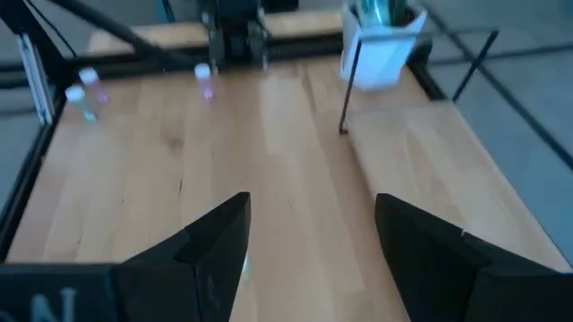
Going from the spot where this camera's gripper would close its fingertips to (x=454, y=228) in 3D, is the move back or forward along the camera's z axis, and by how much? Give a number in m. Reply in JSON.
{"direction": "back", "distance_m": 0.033}

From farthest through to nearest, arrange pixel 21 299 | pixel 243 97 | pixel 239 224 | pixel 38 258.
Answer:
1. pixel 243 97
2. pixel 38 258
3. pixel 239 224
4. pixel 21 299

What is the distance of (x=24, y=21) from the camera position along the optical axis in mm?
504

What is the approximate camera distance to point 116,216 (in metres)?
0.429

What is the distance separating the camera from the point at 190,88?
1.960 feet

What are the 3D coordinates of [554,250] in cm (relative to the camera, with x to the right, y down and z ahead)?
(32.9, 11.4, 35.1)

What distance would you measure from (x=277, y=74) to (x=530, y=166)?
5.153 feet

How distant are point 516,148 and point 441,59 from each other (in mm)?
807

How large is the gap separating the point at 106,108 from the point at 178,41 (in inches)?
9.73

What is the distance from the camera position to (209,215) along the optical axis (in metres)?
0.085

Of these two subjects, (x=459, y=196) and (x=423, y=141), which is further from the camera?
(x=423, y=141)

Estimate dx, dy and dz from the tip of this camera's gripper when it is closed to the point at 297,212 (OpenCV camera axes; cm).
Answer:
(0.7, 6.3, 32.5)

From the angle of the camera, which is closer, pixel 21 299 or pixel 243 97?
pixel 21 299

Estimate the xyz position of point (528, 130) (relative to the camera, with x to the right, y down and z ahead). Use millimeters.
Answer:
(1389, -157, 1639)

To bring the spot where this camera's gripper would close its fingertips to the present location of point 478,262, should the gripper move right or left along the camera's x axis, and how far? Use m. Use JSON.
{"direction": "right", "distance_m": 0.029}

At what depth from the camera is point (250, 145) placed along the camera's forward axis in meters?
0.508

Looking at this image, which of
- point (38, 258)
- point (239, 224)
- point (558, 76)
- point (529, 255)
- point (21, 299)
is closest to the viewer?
point (21, 299)

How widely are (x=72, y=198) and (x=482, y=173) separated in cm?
62.2

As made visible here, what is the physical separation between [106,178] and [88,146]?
3.52 inches

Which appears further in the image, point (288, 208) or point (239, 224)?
point (288, 208)

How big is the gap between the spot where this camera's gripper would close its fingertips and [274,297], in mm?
301

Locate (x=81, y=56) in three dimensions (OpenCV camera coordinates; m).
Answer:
(-0.439, -0.217, 0.617)

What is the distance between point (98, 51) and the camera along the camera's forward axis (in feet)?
2.189

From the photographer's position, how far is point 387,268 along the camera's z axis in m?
0.384

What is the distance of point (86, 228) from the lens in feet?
1.370

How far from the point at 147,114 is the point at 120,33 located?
16.4cm

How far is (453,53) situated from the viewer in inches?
81.35
